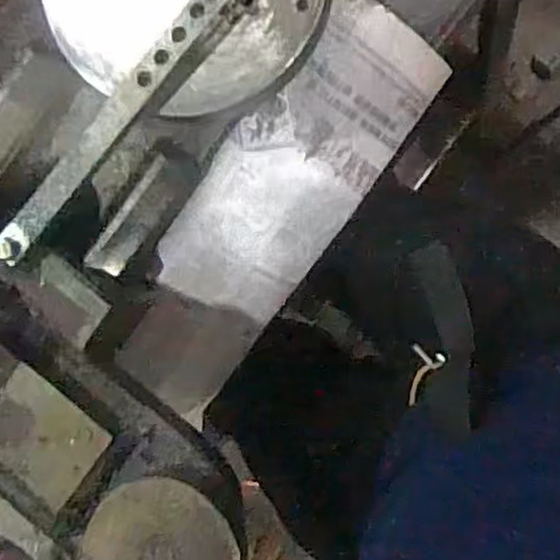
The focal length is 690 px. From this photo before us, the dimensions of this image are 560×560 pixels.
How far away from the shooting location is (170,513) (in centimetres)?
43.9

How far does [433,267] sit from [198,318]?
0.206 m

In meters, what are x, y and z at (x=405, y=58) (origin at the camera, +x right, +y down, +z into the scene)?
(0.102, -0.180, 0.550)

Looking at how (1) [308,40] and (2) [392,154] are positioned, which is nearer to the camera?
(1) [308,40]

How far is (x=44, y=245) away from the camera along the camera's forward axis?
0.486 m

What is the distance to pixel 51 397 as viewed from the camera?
470 millimetres

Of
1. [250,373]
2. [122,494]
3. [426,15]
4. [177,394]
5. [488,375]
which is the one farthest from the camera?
[250,373]

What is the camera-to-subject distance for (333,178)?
1.891 feet

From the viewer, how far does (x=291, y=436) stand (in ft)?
2.257

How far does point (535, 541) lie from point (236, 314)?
308 mm

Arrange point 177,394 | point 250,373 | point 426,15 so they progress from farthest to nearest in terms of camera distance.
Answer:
point 250,373 → point 177,394 → point 426,15

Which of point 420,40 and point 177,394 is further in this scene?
point 177,394

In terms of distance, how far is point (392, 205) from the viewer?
1.945 ft

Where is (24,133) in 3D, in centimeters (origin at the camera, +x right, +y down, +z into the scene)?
(-18.2, -10.6, 52.8)

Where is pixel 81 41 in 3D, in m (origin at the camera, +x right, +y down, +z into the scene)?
(-0.128, -0.156, 0.474)

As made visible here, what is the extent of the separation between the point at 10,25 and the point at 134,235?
0.317 meters

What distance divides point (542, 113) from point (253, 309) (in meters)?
0.303

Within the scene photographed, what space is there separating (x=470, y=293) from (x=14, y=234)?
334mm

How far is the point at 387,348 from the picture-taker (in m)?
0.604

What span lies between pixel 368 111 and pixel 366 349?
0.210 meters

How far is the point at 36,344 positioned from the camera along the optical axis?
47.9 centimetres

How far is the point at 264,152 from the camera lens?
0.560 metres

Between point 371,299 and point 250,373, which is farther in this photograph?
point 250,373
